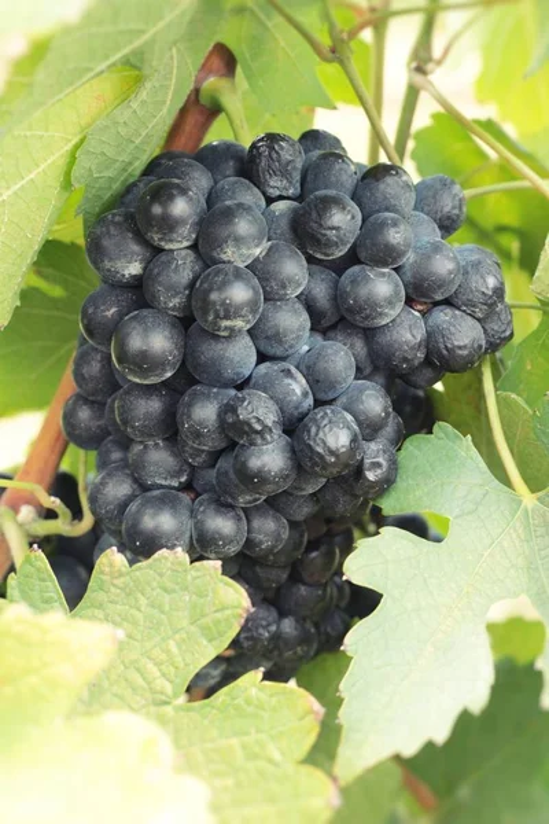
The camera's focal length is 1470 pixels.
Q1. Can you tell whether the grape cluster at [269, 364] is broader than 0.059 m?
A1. Yes.

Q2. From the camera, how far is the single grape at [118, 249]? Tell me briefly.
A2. The camera is 0.314 m from the single grape at [118, 249].

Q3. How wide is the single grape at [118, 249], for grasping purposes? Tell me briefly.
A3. Best guess: 0.016 m.

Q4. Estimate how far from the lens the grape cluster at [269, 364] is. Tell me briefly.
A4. Somewhere near 0.312 m.

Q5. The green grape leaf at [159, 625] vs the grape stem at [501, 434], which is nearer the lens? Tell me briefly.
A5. It's the green grape leaf.

